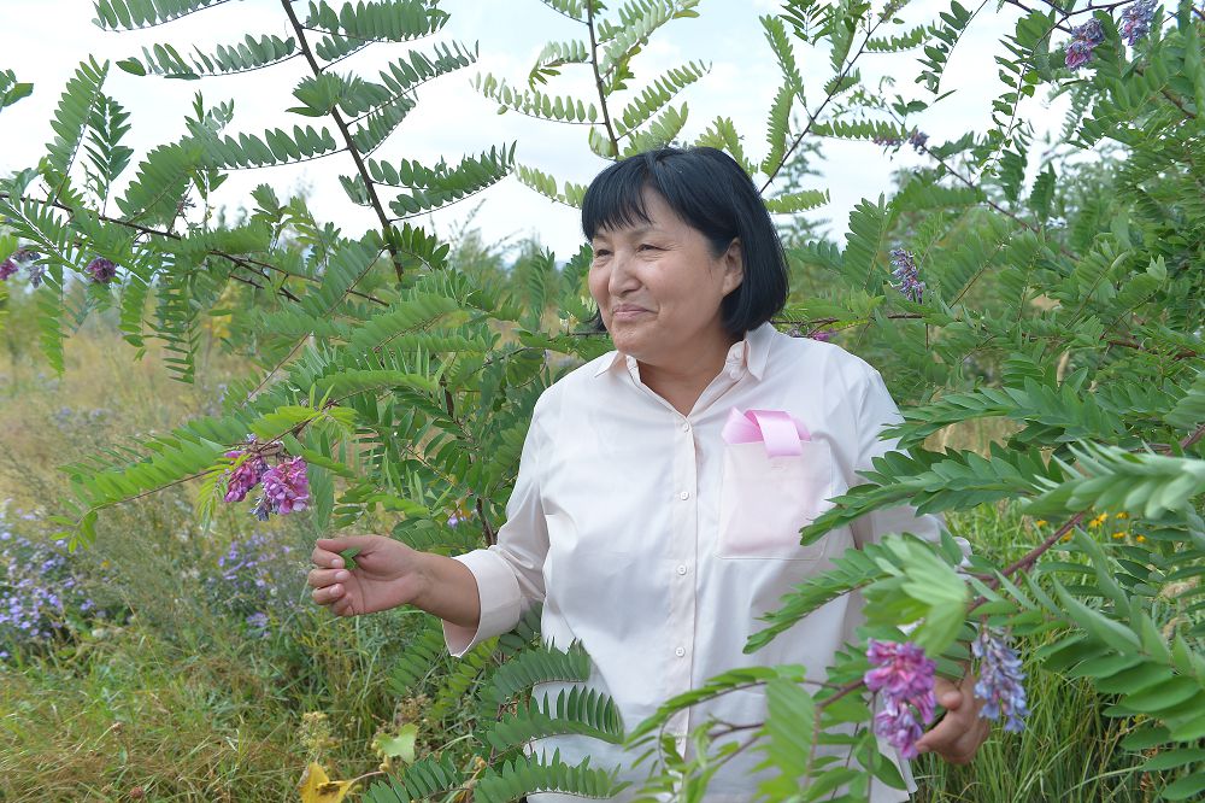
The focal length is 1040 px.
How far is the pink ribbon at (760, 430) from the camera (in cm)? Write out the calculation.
Opposite edges: (727, 419), (808, 442)
Actual size ≈ 11.3 cm
Size in the image = √((808 − 727)² + (442 − 419)²) = 84 px
Depth = focal length × actual size ÷ size in the image = 1040 × 11.3 ÷ 84 = 139.9 cm
